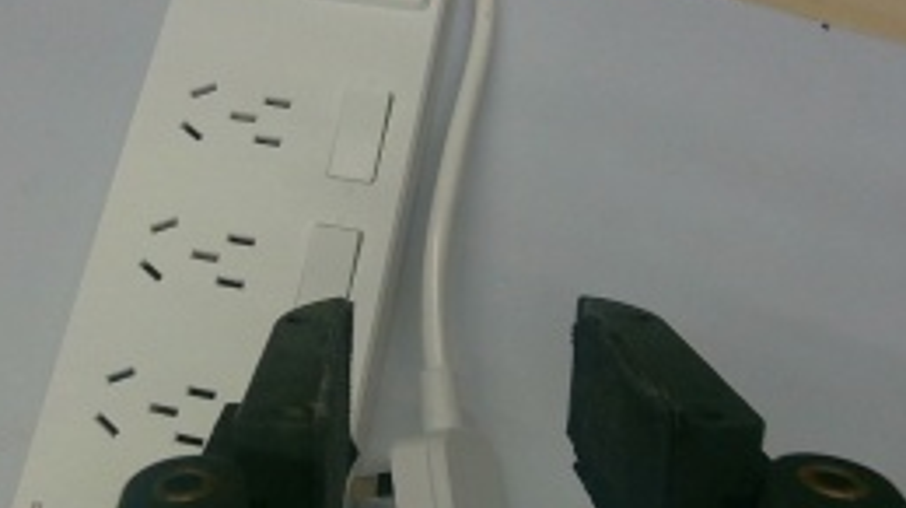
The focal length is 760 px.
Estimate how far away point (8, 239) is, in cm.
24.6
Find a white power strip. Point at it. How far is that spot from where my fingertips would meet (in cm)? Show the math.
Where the fingertips would meet: at (454, 359), depth ≈ 11.2 cm
White power strip: at (253, 218), depth ≈ 21.5 cm
Ahead = object depth - fingertip depth = 21.5 - 11.2 = 10.3 cm
Right of the fingertips ≈ -4.8 cm
Down from the fingertips ≈ -3.3 cm
Straight-line distance = sqrt(ahead^2 + right^2 + down^2) = sqrt(10.3^2 + (-4.8)^2 + (-3.3)^2) = 11.8 cm
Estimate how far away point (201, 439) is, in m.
0.201
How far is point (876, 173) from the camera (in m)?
0.231
